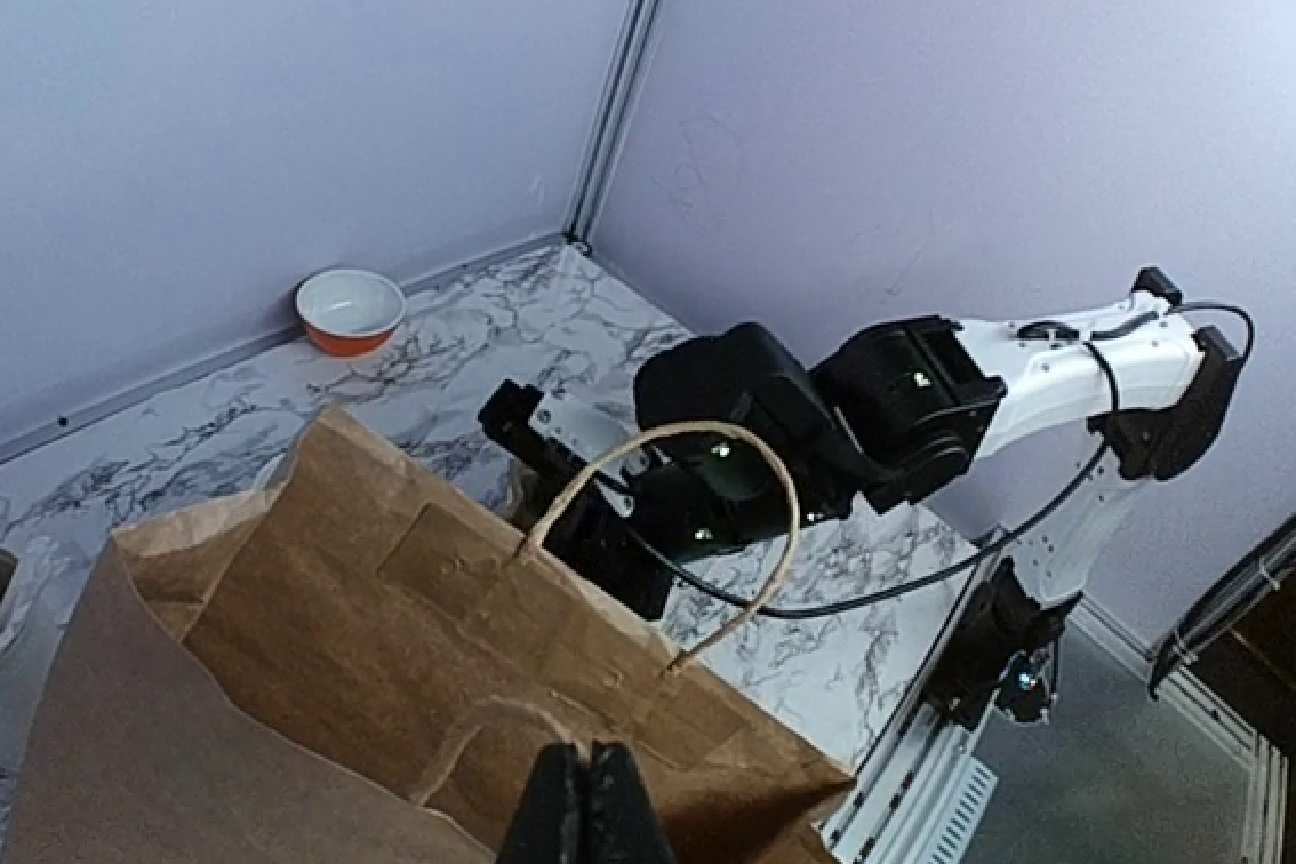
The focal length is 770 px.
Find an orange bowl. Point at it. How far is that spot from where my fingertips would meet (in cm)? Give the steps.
Where the fingertips would meet: pixel (585, 773), depth ~ 9.3 cm
Orange bowl: pixel (353, 309), depth ~ 83.1 cm
Ahead = object depth - fingertip depth = 83.1 - 9.3 = 73.8 cm
Right of the fingertips ~ -25.0 cm
Down from the fingertips ~ -12.1 cm
Distance = sqrt(ahead**2 + right**2 + down**2) = sqrt(73.8**2 + (-25.0)**2 + (-12.1)**2) = 78.9 cm
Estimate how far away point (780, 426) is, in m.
0.341
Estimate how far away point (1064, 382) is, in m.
0.358
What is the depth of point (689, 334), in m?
1.006
